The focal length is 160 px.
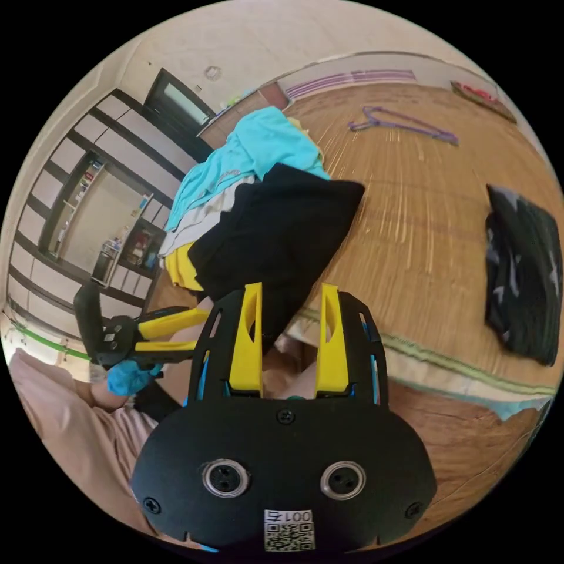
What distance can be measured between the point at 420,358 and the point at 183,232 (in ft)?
2.265

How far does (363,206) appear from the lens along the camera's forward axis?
0.265m

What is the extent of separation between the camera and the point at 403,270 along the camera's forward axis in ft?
0.642

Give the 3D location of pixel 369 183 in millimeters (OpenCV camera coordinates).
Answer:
(179, -214, 278)

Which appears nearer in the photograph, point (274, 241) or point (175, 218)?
point (274, 241)

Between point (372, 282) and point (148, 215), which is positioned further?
point (148, 215)

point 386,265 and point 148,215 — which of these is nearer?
point 386,265

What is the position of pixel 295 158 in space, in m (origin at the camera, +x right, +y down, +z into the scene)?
(0.034, -0.364, 0.387)

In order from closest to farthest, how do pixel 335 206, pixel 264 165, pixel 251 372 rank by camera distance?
1. pixel 251 372
2. pixel 335 206
3. pixel 264 165

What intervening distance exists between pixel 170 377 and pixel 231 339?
1.209ft

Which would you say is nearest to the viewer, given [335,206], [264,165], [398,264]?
[398,264]

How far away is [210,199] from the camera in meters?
0.458

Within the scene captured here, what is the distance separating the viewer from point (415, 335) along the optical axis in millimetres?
162

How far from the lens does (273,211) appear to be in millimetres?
279

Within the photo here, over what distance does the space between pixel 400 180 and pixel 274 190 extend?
0.262m

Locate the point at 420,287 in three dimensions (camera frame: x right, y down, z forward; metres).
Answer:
(0.185, 0.002, 0.176)

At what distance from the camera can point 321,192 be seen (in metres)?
0.248

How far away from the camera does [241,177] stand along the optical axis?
423 millimetres

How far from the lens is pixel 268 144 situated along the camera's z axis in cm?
39.4

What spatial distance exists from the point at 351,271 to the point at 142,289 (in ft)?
11.136

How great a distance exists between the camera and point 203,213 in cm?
46.7

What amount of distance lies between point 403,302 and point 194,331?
1.404 ft

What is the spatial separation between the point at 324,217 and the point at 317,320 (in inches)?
6.40
